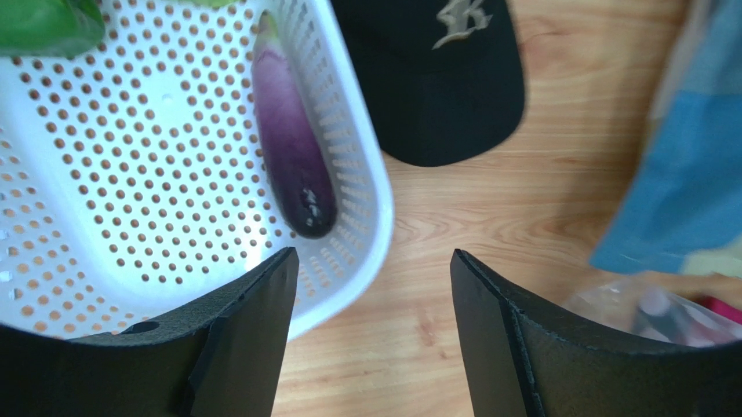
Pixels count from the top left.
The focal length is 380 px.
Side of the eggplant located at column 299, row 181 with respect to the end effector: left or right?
left

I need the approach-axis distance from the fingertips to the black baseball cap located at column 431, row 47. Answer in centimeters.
18.4cm

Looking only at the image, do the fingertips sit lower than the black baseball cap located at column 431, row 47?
yes

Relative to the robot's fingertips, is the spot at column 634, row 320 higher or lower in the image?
lower

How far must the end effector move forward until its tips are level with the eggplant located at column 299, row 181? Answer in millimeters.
111mm

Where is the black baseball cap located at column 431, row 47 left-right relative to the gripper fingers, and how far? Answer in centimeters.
3.9cm to the right

